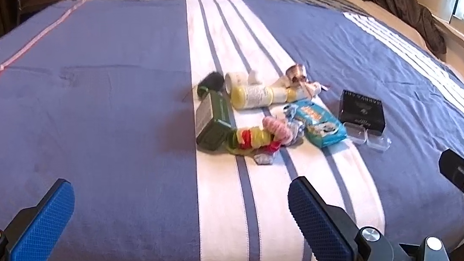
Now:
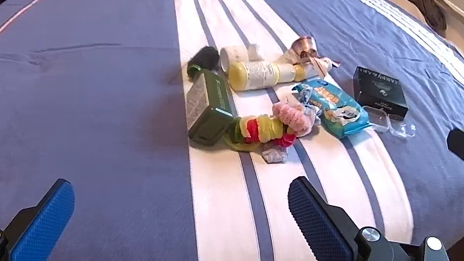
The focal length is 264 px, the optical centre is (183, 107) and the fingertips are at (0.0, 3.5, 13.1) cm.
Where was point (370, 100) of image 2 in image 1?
[350, 118]
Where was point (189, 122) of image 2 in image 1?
[197, 131]
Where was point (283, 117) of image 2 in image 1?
[270, 128]
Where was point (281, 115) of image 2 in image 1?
[268, 126]
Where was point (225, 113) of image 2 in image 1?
[225, 123]
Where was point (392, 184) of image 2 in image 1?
[365, 186]
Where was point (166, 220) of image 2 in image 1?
[176, 204]
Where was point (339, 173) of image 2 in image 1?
[317, 175]
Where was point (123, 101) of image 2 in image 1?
[143, 114]
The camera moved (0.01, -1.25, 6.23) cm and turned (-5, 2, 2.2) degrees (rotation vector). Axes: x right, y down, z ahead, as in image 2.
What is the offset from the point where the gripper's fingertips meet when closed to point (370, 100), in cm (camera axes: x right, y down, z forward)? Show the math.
Match in image 1: (350, 118)
Lens distortion: too large to triangulate
Depth by eye ≈ 24.8 cm
Right of the camera ≈ 21.4 cm
Down from the camera ≈ -0.8 cm
From the fingertips = (right, down, depth) - fingertips = (21.4, -0.8, 24.8) - (0.0, 3.5, 13.1) = (21.4, -4.3, 11.7) cm
Would the fingertips close on that exact spot? no
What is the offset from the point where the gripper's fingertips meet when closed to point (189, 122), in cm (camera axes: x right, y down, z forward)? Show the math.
Match in image 1: (197, 131)
Lens distortion: small
Corrected for the turn = (197, 131) rotated by (5, -2, -2.2) degrees = (188, 108)
Shift in y = 108 - 122 = -14 px
Pixels from centre = 108 - 107 = 1 px
Depth = (focal length * move down - pixels from centre * move ahead) / shift = (264 * (-1.25) - 1 * 6.23) / (-14) = (-330 - 6.23) / (-14) = -336.23 / (-14) = 24.0 cm
Right of the camera = (x - centre x) * depth / focal length = (189 - 183) * 24.0 / 264 = 0.5 cm
Down from the camera = (y - centre y) * depth / focal length = (122 - 107) * 24.0 / 264 = 1.4 cm
From the fingertips = (right, down, depth) - fingertips = (0.5, 1.4, 24.0) - (0.0, 3.5, 13.1) = (0.5, -2.1, 10.9) cm
Would the fingertips close on that exact spot? no
